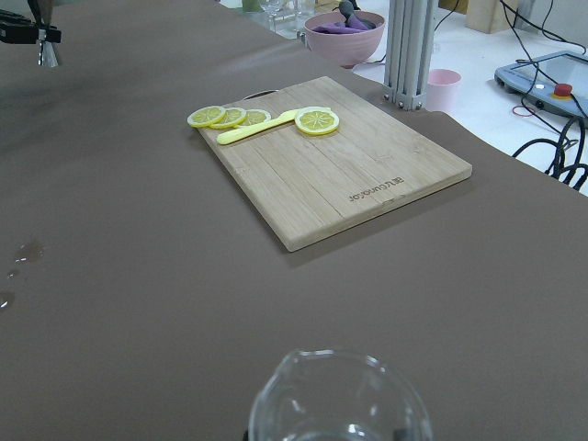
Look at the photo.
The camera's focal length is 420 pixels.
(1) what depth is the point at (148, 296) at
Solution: around 39.3 cm
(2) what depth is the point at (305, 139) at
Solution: around 55.8 cm
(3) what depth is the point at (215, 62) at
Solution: around 84.9 cm
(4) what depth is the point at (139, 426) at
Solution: around 30.1 cm
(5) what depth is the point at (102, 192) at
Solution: around 52.9 cm
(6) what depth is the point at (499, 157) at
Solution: around 52.2 cm
